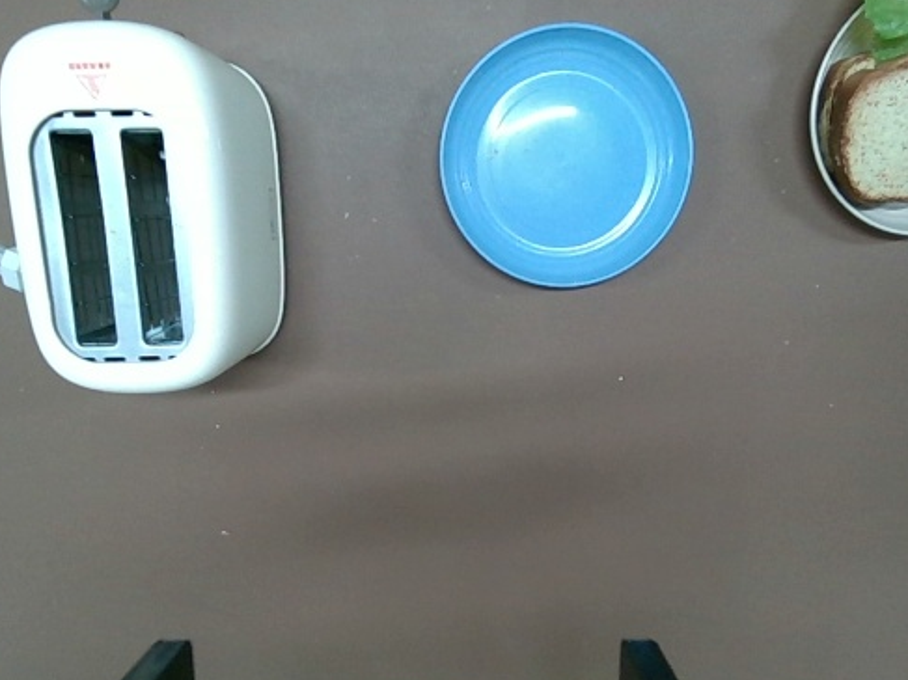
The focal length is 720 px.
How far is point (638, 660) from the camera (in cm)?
13.8
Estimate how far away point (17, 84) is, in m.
0.412
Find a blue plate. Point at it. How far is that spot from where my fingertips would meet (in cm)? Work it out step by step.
Where the fingertips would meet: pixel (410, 654), depth ≈ 16.4 cm
Blue plate: pixel (565, 151), depth ≈ 57.8 cm
Ahead = object depth - fingertip depth = 57.8 - 16.4 = 41.4 cm
Right of the fingertips ≈ 9.8 cm
Down from the fingertips ≈ -24.7 cm
Total distance = √(ahead² + right² + down²) = √(41.4² + 9.8² + (-24.7)²) = 49.2 cm
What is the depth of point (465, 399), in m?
0.634
